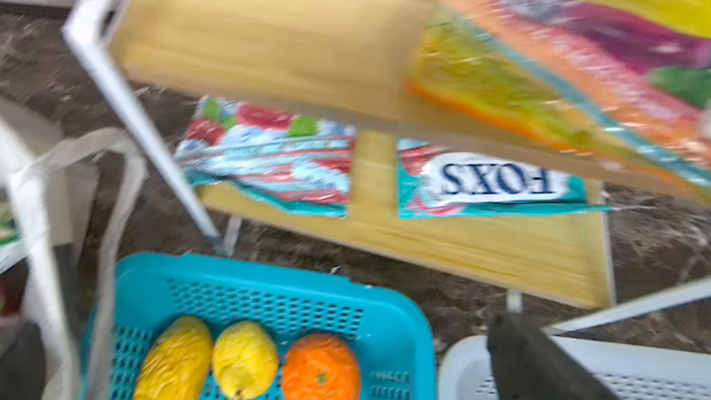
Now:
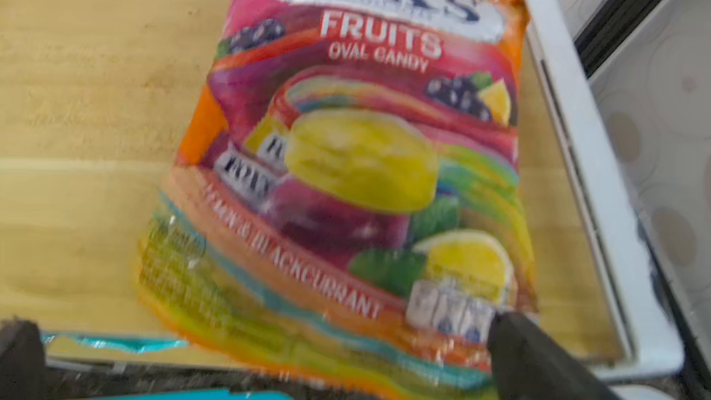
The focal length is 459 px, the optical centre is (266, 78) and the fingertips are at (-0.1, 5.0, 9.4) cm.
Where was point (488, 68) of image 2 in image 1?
out of view
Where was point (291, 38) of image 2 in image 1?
out of view
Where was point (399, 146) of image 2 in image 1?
out of view
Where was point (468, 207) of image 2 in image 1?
out of view
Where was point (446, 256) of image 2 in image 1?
out of view
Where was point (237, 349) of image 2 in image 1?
[528, 129]
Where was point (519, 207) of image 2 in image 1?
out of view
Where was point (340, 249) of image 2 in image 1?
[640, 60]
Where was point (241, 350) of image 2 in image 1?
[532, 131]
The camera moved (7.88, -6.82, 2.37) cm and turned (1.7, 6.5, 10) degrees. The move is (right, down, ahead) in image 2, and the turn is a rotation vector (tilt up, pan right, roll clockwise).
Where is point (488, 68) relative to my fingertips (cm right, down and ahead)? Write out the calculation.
In image 1: out of view, so can't triangulate
Depth ≈ 16.8 cm
Right of the camera = (x − centre x) × depth ÷ focal length = (488 − 266) × 16.8 ÷ 459 = 8.1 cm
Down from the camera = (y − centre y) × depth ÷ focal length = (68 − 78) × 16.8 ÷ 459 = -0.4 cm
From the fingertips = (right, down, depth) − fingertips = (8.1, -0.4, 16.8) − (-0.1, 5.0, 9.4) = (8.2, -5.4, 7.4) cm
Between the fingers? no
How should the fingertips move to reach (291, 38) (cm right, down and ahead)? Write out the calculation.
In image 1: out of view, so can't triangulate
Depth ≈ 17.4 cm
Right of the camera = (x − centre x) × depth ÷ focal length = (291 − 266) × 17.4 ÷ 459 = 0.9 cm
Down from the camera = (y − centre y) × depth ÷ focal length = (38 − 78) × 17.4 ÷ 459 = -1.5 cm
From the fingertips = (right, down, depth) − fingertips = (0.9, -1.5, 17.4) − (-0.1, 5.0, 9.4) = (1.0, -6.5, 8.0) cm
Between the fingers? no
